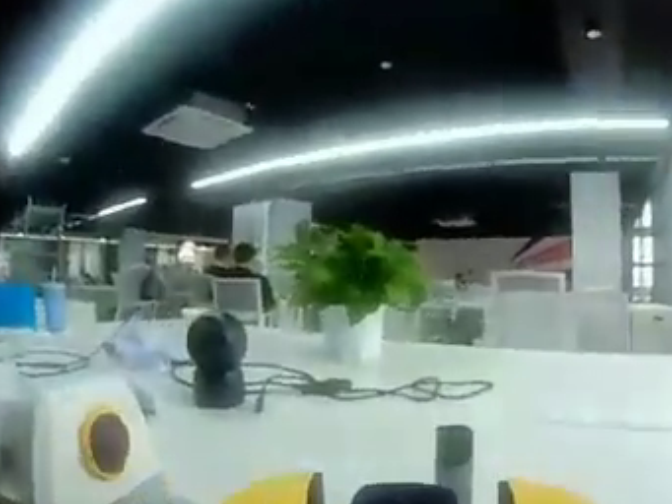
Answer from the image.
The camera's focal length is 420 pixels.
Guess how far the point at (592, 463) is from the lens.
Looks like 322 mm.

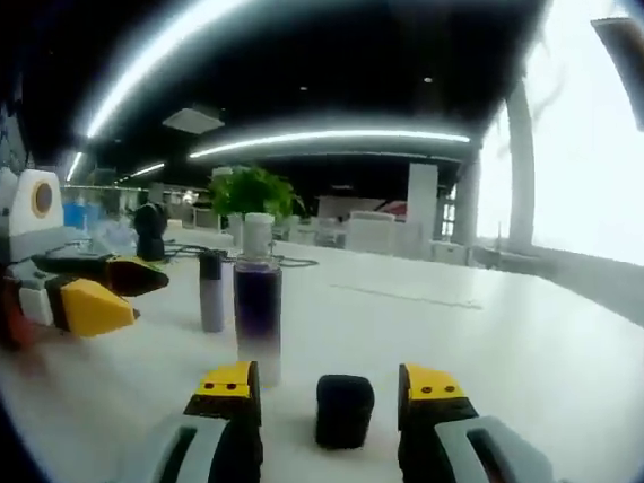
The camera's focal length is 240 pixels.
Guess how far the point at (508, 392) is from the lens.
Looks like 124 mm.

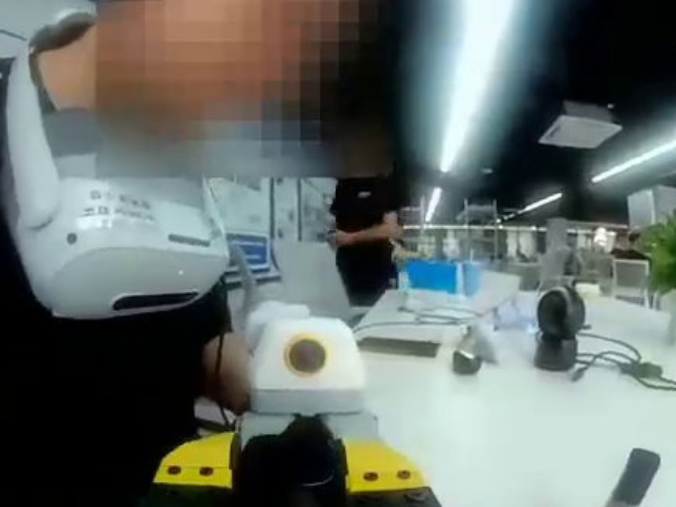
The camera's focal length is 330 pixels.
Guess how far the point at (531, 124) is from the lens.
Looks like 3153 mm.

